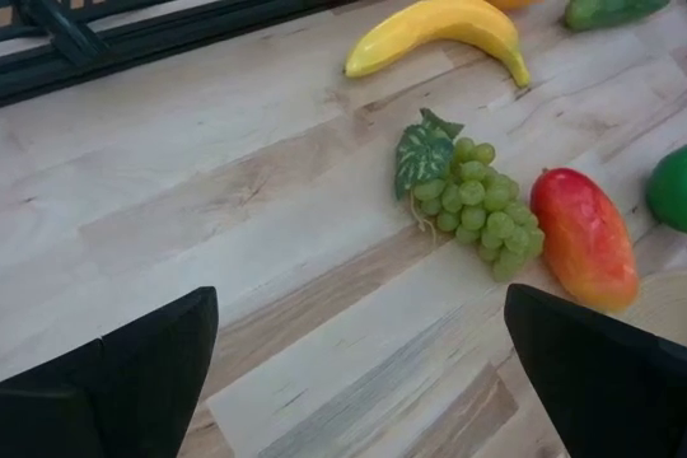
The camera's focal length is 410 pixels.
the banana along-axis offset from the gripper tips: 12.5 in
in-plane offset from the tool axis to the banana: right by 4.7 in, up by 4.3 in
